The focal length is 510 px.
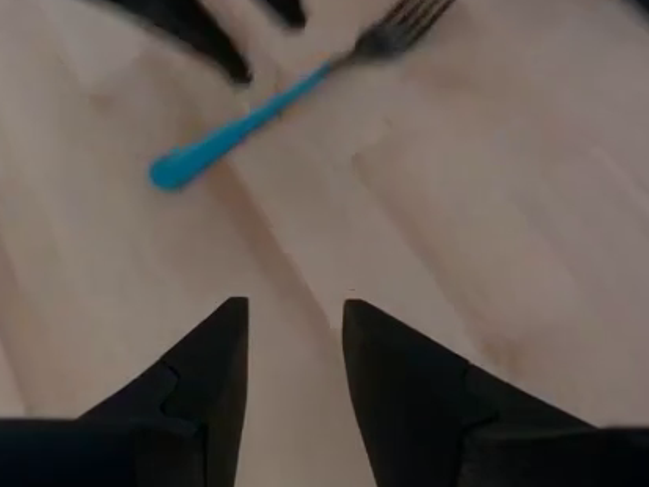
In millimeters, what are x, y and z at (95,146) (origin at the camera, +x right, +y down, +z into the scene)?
(-118, -50, 248)

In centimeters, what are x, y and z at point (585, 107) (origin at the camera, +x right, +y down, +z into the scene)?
(11.5, -6.1, 24.3)

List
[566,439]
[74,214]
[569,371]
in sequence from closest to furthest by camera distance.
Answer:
[566,439], [569,371], [74,214]

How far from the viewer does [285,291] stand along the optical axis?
0.735ft

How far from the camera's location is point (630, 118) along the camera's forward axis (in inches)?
9.46

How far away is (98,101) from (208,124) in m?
0.06

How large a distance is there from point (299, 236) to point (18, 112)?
0.17 meters

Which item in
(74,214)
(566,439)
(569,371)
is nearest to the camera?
(566,439)

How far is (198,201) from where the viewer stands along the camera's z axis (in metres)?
0.24

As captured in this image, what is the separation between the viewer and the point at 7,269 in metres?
0.23

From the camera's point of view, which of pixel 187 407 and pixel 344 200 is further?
pixel 344 200

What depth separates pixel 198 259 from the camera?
0.23 metres

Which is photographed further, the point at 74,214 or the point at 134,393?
the point at 74,214

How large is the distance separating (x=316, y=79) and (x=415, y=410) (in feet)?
0.67

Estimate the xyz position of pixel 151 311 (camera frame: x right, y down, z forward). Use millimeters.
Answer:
(-79, 31, 223)

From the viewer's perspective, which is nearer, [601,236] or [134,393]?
[134,393]

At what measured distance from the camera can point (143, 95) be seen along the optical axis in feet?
0.83

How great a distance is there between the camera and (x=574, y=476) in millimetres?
45

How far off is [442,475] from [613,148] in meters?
0.21

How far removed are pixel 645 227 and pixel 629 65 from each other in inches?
3.03

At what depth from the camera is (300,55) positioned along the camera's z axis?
257mm

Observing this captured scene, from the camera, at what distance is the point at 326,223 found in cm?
23.2

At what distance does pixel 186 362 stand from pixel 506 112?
21.4cm
